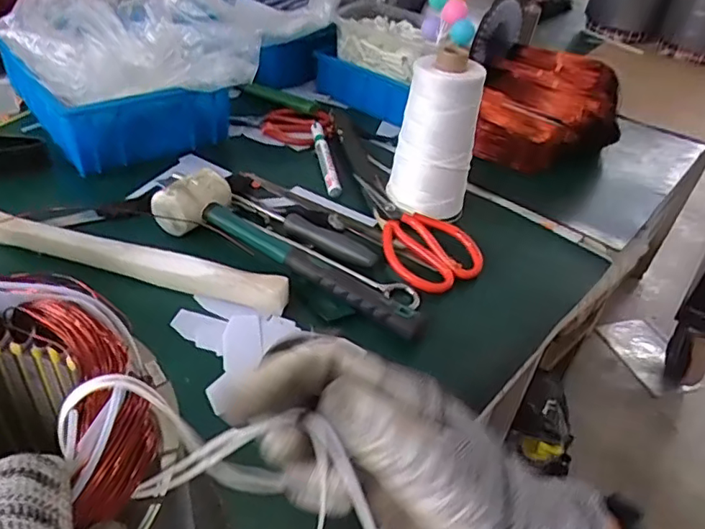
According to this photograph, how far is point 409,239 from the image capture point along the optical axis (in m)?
0.562

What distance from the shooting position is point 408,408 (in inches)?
8.34

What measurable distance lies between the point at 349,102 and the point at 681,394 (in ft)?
3.862

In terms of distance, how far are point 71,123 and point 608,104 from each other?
0.656 metres

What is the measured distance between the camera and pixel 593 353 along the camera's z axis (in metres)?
1.479

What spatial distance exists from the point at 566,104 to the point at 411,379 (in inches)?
23.84

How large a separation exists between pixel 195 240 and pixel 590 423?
1106 mm

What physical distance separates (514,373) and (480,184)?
283mm

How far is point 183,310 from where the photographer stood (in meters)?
0.477

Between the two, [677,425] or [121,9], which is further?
[677,425]

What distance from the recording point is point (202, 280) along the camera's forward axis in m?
0.479

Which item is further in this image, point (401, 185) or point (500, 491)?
point (401, 185)

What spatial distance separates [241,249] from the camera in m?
0.537

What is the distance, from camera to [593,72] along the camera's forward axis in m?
0.824

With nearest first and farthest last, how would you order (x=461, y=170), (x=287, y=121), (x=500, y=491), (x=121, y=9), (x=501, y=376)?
(x=500, y=491) → (x=501, y=376) → (x=461, y=170) → (x=121, y=9) → (x=287, y=121)

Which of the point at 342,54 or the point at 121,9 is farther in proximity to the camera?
the point at 342,54

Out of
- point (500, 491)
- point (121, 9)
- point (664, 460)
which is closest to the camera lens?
point (500, 491)

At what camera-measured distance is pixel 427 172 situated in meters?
0.581

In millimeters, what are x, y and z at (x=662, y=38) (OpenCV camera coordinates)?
(679, -496, 1241)

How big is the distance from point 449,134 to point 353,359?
382 millimetres

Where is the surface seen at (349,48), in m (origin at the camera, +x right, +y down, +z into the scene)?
(-0.003, -0.288, 0.753)

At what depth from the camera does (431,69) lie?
1.745ft

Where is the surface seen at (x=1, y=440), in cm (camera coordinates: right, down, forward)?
(-17.7, 8.9, 28.6)
